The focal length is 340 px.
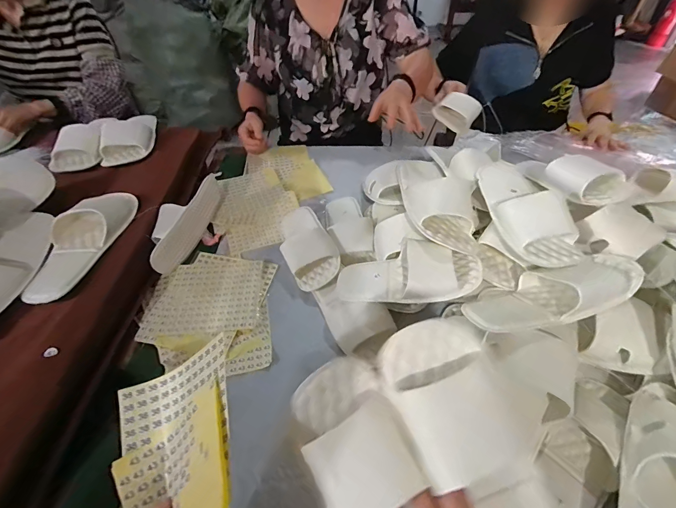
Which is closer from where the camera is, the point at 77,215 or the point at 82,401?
the point at 82,401

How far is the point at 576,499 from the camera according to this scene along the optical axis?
0.417 metres

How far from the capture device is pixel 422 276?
1.702ft

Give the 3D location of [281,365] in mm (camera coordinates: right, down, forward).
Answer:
(-90, 178, 549)

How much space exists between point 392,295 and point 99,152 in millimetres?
739

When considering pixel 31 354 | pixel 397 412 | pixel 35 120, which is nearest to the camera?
pixel 397 412

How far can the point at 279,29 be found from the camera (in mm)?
947

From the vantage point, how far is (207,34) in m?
2.148

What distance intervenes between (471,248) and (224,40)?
2.306 meters

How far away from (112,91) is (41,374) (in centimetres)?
89.1

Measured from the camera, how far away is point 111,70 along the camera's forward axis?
3.452ft

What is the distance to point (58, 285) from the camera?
0.525 m

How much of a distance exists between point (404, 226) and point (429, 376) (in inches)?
12.31

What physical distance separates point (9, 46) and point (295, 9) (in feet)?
3.007

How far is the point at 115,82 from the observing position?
1019 millimetres

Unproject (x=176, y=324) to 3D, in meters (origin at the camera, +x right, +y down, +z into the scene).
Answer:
(-0.284, 0.124, 0.606)

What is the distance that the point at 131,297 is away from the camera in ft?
1.961

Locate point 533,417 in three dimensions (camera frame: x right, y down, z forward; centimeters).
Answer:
(24.7, 20.7, 43.4)

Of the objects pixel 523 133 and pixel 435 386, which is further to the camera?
pixel 523 133

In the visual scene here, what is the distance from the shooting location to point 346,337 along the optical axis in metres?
0.559

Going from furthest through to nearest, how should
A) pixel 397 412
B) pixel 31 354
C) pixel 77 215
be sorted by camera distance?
1. pixel 77 215
2. pixel 31 354
3. pixel 397 412

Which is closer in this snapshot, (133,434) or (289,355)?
(133,434)

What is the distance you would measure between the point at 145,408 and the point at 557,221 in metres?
0.619
